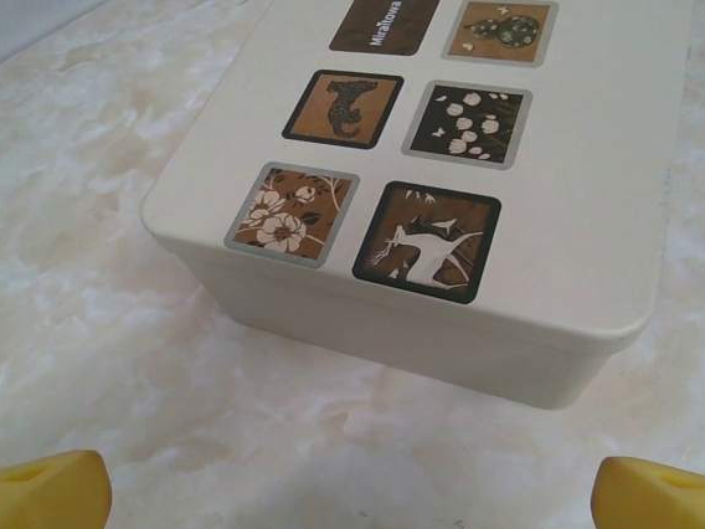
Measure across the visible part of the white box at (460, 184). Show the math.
Real size ~ 17.5 cm
Edge pixels: (177, 151), (664, 209)
Size in the image = sqrt((664 - 177)**2 + (209 - 151)**2) = 490 px
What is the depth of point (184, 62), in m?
0.370
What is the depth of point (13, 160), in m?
0.355
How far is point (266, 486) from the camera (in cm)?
21.2
